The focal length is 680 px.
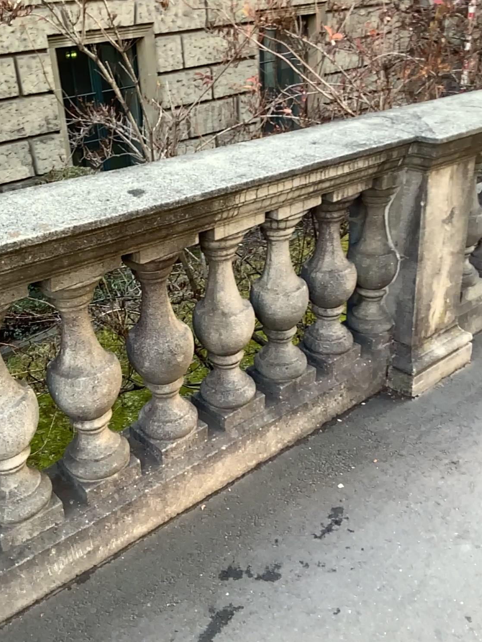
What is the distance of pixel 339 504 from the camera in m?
2.20

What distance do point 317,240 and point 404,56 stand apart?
4.05 ft

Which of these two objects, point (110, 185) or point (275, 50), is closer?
point (110, 185)

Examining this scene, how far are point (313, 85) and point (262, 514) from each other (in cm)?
177

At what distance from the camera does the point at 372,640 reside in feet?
5.84

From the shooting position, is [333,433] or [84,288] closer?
[84,288]

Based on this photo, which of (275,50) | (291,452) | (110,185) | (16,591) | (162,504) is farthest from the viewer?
(275,50)

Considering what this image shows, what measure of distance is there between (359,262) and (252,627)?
135cm

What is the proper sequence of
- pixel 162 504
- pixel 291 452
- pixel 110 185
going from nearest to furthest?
pixel 110 185
pixel 162 504
pixel 291 452

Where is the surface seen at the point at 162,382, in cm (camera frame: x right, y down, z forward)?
(-23, 18, 202)

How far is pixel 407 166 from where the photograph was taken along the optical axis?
2.32 meters

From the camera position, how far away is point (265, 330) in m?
2.34

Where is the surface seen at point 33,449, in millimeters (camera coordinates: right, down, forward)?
(-560, 347, 1841)

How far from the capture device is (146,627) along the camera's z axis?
1.80 metres

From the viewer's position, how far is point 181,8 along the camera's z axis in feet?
8.49

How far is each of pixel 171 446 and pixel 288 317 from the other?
59 centimetres

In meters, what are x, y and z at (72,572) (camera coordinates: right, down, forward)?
(-0.47, 0.70, 1.92)

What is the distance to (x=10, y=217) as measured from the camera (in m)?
1.48

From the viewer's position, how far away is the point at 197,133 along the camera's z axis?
9.09 ft

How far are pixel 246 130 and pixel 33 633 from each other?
198 cm

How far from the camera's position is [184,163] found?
73.5 inches

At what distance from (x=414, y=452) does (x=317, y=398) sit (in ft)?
1.24

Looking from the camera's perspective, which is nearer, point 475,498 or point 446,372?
point 475,498
